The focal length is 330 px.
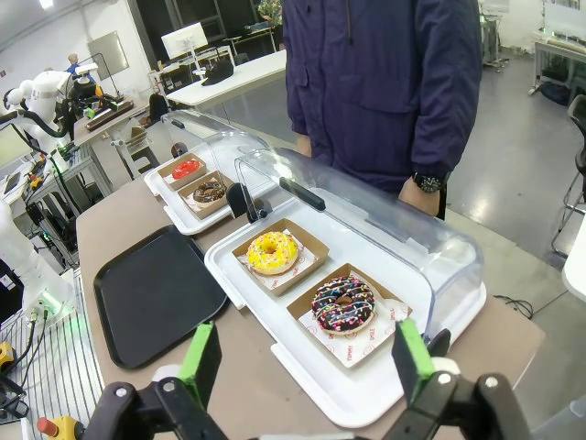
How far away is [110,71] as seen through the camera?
13.921ft

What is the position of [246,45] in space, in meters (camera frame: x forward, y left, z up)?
(4.422, 0.704, 2.730)

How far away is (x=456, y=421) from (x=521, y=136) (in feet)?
8.914

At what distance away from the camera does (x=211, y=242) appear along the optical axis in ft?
2.305

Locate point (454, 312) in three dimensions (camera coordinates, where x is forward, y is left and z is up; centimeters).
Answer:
(39.2, -21.4, -11.3)

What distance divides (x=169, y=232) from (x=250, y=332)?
0.386 m

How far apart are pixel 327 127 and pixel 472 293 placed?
1.503ft

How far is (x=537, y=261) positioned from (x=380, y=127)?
118.8cm

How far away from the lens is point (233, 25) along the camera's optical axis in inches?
178.90

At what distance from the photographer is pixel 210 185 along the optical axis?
32.87 inches

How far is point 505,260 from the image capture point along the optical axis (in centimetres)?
126.6

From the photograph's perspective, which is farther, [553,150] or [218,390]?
[553,150]

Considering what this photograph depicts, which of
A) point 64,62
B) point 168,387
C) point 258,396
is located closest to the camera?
point 168,387

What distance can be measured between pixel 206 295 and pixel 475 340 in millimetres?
464

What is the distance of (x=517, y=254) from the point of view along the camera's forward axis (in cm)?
127.1

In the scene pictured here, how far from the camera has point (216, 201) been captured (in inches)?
30.55

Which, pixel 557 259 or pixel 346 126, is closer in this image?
pixel 346 126

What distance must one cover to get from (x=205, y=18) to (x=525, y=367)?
5.674 m

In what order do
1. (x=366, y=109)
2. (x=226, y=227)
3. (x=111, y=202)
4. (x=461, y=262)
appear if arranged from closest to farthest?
(x=461, y=262), (x=366, y=109), (x=226, y=227), (x=111, y=202)

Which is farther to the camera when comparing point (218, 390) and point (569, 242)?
point (569, 242)

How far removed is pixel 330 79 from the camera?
60.3 centimetres

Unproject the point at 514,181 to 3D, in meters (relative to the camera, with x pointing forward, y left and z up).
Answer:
(1.698, -1.355, 0.276)

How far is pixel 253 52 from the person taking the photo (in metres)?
4.532
